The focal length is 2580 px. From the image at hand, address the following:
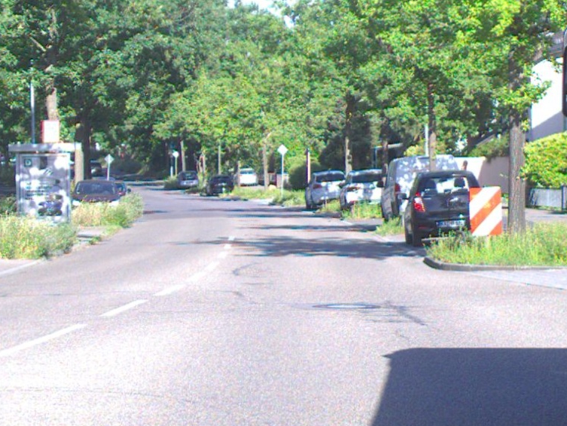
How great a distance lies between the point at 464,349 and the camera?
73.2 feet

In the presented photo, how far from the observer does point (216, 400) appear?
17.5m

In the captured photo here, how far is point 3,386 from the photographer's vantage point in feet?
62.1

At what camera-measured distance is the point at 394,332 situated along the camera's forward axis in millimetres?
24849

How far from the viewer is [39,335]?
24718mm

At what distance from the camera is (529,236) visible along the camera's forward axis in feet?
135

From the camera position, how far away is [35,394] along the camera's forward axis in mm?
18139

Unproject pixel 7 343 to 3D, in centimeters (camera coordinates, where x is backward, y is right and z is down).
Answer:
(-2369, -254, 119)

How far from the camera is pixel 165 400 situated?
17.5m

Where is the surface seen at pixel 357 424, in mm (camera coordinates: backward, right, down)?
(-15807, 453, 1287)

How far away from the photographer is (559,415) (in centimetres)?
1649
